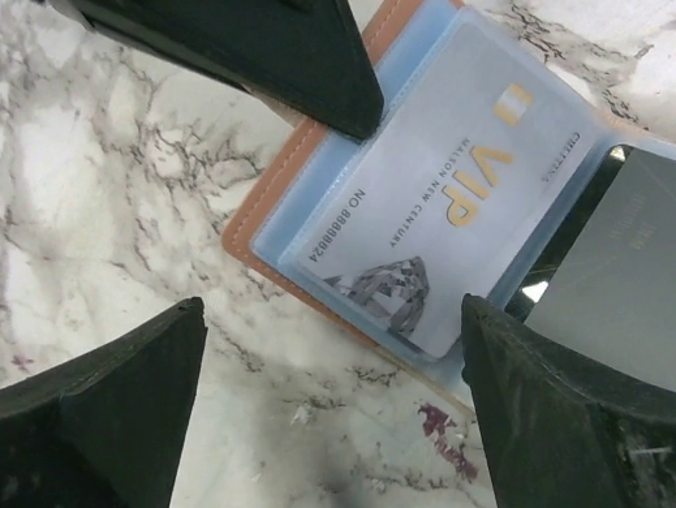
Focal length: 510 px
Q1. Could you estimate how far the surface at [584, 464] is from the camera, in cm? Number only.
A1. 7

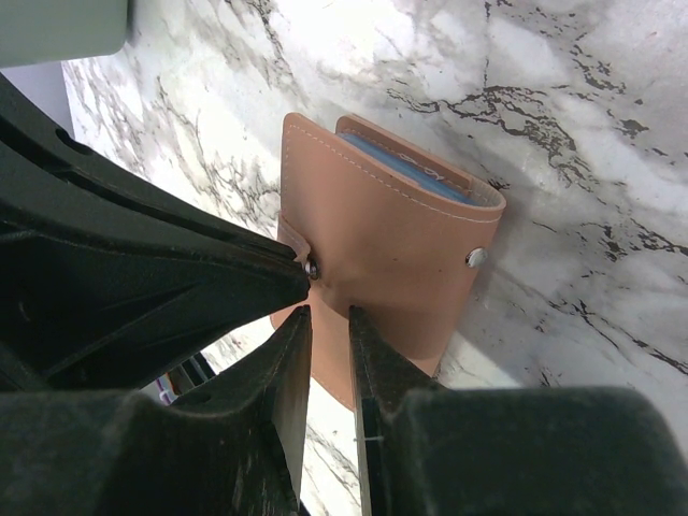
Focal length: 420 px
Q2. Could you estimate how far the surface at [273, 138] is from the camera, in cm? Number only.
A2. 19

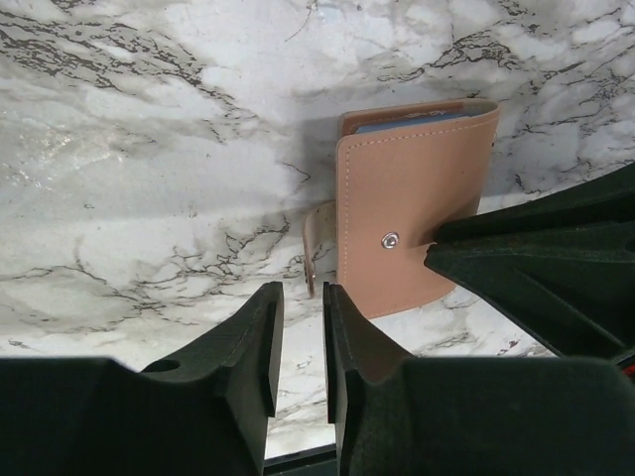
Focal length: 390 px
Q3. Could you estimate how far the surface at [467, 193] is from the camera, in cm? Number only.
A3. 18

